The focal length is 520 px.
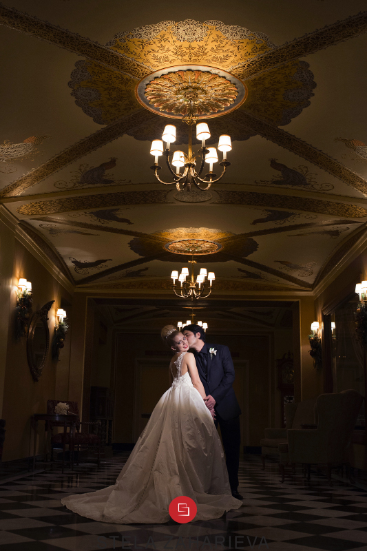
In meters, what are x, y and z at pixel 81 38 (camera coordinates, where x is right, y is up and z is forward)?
(-0.78, 1.81, 3.95)

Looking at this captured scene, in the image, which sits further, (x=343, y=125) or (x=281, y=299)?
(x=281, y=299)

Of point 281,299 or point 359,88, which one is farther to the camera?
point 281,299

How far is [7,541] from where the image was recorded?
2842mm

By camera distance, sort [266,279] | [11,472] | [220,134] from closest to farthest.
1. [220,134]
2. [11,472]
3. [266,279]

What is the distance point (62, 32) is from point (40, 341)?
6.17 metres

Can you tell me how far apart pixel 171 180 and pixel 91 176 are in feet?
3.30

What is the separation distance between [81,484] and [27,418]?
2.62 meters

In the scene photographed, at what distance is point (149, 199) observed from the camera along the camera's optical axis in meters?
6.98

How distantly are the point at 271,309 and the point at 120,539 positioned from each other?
11.8 m

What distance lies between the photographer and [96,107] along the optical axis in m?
4.82

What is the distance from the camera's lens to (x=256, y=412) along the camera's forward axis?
16016 mm

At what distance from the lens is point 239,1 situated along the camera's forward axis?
3.57 metres

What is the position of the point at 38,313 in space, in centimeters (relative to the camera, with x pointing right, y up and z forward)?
(-243, -63, 871)

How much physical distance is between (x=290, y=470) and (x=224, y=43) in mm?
7389

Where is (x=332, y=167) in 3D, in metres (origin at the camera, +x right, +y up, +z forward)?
(1.66, 1.21, 5.80)

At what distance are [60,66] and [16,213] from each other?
3392 millimetres

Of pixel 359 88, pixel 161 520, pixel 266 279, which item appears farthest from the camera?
pixel 266 279

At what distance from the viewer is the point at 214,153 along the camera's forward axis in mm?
4711

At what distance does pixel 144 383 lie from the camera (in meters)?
16.1

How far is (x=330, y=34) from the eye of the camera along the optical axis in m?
3.86

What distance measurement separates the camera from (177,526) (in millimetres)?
3277
